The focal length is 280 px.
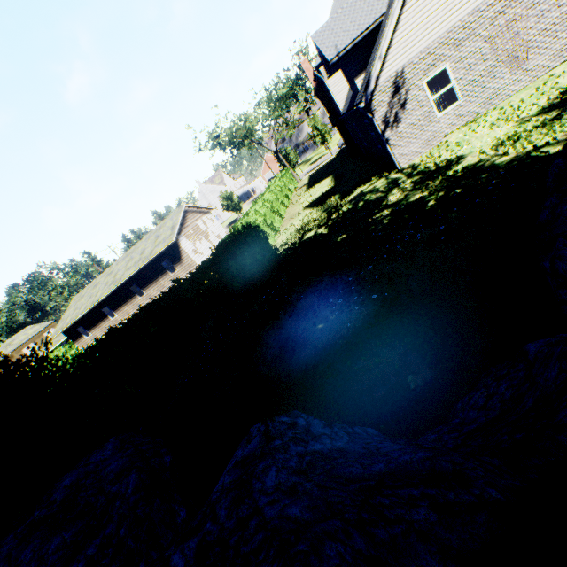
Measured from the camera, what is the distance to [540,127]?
805cm

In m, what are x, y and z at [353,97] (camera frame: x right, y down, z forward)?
(3.64, -9.58, 14.63)

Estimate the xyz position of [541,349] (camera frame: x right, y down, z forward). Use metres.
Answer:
(2.59, 0.66, 2.84)

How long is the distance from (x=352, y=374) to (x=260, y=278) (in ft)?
26.5

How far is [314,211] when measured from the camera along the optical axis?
59.6ft

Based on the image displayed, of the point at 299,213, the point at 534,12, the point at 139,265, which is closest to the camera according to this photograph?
the point at 534,12

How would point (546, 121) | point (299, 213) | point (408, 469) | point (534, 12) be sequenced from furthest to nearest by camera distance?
point (299, 213), point (534, 12), point (546, 121), point (408, 469)

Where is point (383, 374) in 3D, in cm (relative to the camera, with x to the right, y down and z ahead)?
(168, 153, 478)

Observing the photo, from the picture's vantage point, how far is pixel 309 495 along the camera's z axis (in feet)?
4.50

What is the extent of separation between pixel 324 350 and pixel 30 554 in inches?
199

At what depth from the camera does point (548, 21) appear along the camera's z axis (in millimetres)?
10367

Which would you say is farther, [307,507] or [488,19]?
[488,19]

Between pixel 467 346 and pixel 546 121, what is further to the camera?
pixel 546 121

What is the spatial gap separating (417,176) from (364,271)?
18.6 feet

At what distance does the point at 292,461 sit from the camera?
1543mm

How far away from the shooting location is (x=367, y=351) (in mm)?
5398

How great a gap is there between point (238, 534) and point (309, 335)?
5845 millimetres

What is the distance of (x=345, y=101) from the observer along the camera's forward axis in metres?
19.3

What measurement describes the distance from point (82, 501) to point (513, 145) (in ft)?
39.7

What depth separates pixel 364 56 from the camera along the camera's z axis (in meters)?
12.5

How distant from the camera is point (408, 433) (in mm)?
3758

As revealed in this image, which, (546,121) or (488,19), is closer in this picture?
(546,121)

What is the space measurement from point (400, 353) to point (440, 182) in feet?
23.6
